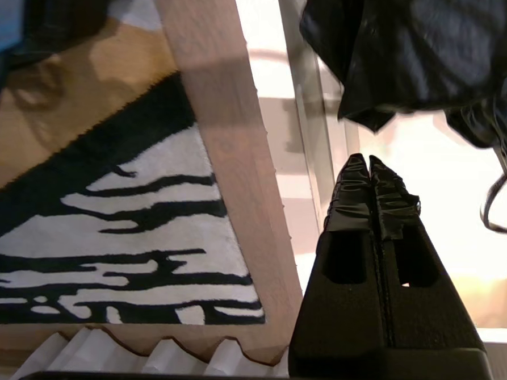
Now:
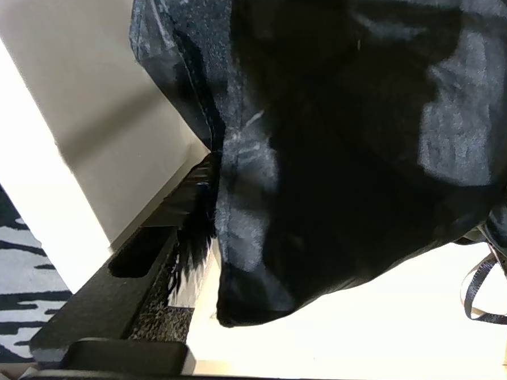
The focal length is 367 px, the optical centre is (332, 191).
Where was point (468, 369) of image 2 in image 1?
[481, 278]
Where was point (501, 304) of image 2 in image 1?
out of view
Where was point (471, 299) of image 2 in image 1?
[484, 212]
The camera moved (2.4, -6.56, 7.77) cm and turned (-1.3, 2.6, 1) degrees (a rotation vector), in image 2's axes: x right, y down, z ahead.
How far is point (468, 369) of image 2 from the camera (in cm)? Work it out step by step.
Same point in image 1: (481, 278)
Lens distortion: small
Corrected for the turn = (481, 278) rotated by (1.3, -2.6, -1) degrees = (463, 265)
Shift in y = 265 - 369 = -104 px
Pixels from centre = 265 - 191 = 74 px
Depth = (focal length × move down - pixels from centre × move ahead) / shift = (367 × (-6.56) - 74 × 7.77) / (-104) = (-2407.52 - 574.98) / (-104) = -2982.5 / (-104) = 28.7 cm
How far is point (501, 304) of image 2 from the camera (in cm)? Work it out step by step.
Same point in image 1: out of view, so can't triangulate
Depth ≈ 25.1 cm
